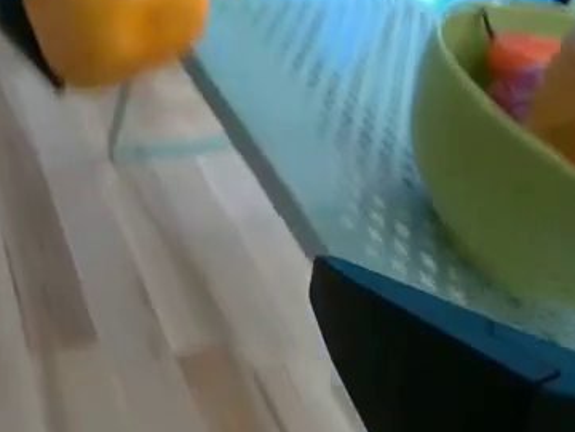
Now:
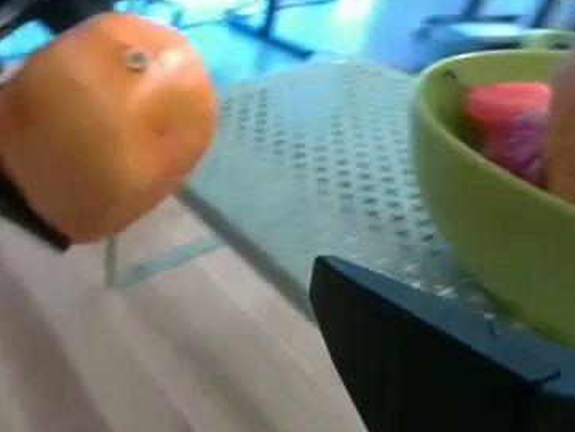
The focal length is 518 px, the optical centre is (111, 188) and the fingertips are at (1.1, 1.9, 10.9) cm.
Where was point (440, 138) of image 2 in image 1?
[449, 69]
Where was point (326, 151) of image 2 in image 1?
[343, 75]
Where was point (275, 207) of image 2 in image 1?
[281, 116]
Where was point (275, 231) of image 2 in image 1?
[276, 140]
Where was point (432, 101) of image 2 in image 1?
[455, 35]
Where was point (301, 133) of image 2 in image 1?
[325, 54]
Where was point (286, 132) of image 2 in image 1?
[312, 48]
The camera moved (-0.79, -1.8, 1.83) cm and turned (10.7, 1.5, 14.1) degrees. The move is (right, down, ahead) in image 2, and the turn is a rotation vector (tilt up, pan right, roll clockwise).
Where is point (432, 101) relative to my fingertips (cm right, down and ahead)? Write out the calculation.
In image 1: (455, 35)
Lens distortion: small
With the camera's turn undone = (455, 35) rotated by (-10.7, -1.5, -14.1) degrees = (387, 65)
Disparity in x = 387 - 432 = -45 px
Pixels from centre = 387 - 111 = 276 px
Depth = (focal length × move right - pixels from centre × move ahead) / disparity = (518 × (-0.79) - 276 × 1.83) / (-45) = (-409.22 - 505.08) / (-45) = -914.3 / (-45) = 20.3 cm
Right of the camera = (x - centre x) × depth / focal length = (432 - 111) × 20.3 / 518 = 12.6 cm
Down from the camera = (y - centre y) × depth / focal length = (101 - 188) × 20.3 / 518 = -3.4 cm
Offset = (right, down, depth) - fingertips = (12.6, -3.4, 20.3) - (1.1, 1.9, 10.9) = (11.5, -5.3, 9.4) cm
Would the fingertips close on that exact spot? no
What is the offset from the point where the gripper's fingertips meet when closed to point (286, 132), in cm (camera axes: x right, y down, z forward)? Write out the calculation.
In image 1: (312, 48)
Lens distortion: small
With the camera's turn undone = (312, 48) rotated by (-10.7, -1.5, -14.1) degrees = (263, 107)
Disparity in y = 107 - 132 = -25 px
Pixels from centre = 107 - 188 = -81 px
Depth = (focal length × move down - pixels from centre × move ahead) / disparity = (518 × (-1.8) - (-81) × 1.83) / (-25) = (-932.4 - (-148.23)) / (-25) = -784.17 / (-25) = 31.4 cm
Right of the camera = (x - centre x) × depth / focal length = (286 - 111) × 31.4 / 518 = 10.6 cm
Down from the camera = (y - centre y) × depth / focal length = (132 - 188) × 31.4 / 518 = -3.4 cm
Offset = (right, down, depth) - fingertips = (10.6, -3.4, 31.4) - (1.1, 1.9, 10.9) = (9.5, -5.3, 20.5) cm
Would the fingertips close on that exact spot? no
